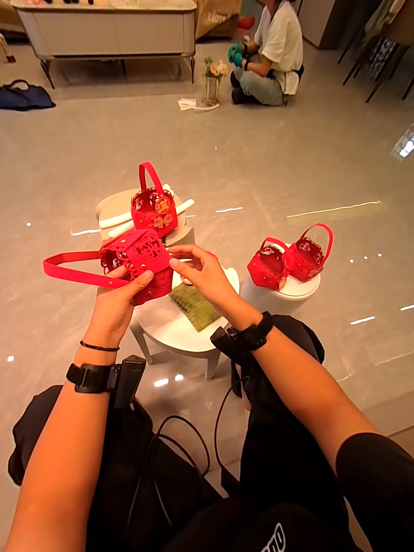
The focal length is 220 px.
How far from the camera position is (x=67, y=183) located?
128.7 centimetres

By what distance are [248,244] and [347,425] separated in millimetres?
955

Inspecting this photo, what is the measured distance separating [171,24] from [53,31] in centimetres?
85.0

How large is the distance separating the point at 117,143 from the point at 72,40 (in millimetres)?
919

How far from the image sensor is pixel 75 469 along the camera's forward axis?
26.2 centimetres

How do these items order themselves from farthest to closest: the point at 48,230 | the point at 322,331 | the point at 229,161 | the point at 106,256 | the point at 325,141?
the point at 325,141 → the point at 229,161 → the point at 48,230 → the point at 322,331 → the point at 106,256

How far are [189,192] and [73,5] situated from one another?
1.637 m

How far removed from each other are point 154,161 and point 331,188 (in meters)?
1.175

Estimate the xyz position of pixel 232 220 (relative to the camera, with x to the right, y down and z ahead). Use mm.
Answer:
(143, -311, 1234)

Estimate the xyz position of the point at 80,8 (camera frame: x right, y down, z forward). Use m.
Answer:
(-0.894, -1.895, 1.556)

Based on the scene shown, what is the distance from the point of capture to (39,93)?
1.727m

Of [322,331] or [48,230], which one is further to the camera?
[48,230]

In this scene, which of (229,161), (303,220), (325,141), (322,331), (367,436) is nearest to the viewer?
(367,436)

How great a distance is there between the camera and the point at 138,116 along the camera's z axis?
166.3cm

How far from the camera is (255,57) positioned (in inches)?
71.09

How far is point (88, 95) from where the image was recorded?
6.024 ft

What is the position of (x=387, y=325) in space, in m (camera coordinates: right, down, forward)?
(0.850, 0.236, 1.037)

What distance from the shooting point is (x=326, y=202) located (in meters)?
1.402

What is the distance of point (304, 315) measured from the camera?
100.7 cm

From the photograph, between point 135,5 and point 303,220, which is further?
point 135,5

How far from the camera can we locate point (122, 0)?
1667 millimetres

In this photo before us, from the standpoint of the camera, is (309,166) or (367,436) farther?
(309,166)

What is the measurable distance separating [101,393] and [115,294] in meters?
0.139
